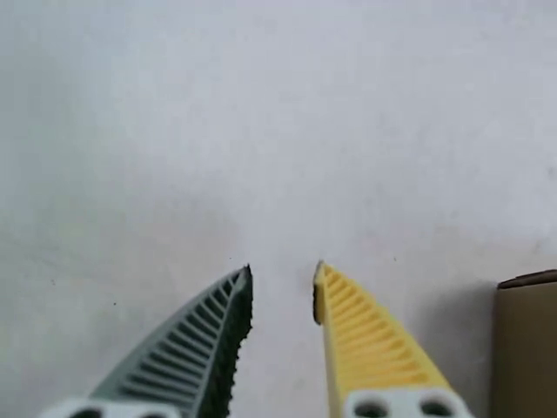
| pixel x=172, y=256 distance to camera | 19 cm. |
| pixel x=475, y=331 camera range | 19 cm. |
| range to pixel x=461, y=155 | 22 cm. |
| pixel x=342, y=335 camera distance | 11 cm. |
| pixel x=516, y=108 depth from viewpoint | 23 cm. |
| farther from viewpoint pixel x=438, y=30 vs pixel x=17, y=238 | Pixel x=438, y=30. |
